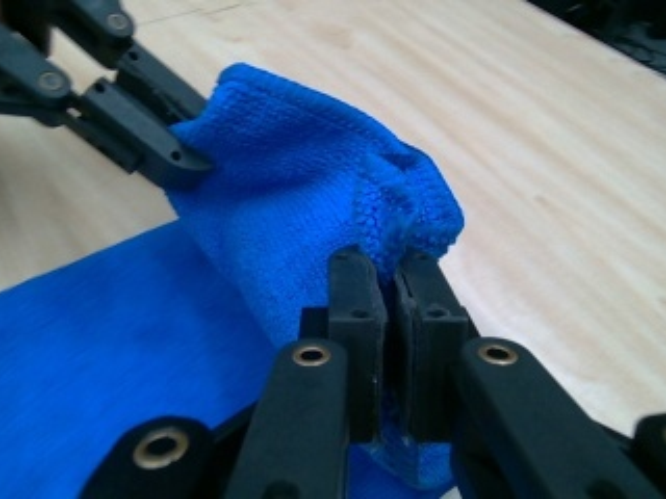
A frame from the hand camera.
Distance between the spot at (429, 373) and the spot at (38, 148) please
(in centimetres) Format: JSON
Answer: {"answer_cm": 25.2}
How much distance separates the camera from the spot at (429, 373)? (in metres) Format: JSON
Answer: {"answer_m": 0.076}
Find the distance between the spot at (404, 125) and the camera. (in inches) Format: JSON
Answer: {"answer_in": 10.7}
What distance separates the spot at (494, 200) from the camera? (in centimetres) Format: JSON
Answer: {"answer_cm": 23.9}
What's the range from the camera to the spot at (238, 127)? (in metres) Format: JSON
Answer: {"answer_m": 0.124}
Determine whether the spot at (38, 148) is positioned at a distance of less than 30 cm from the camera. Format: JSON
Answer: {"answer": true}
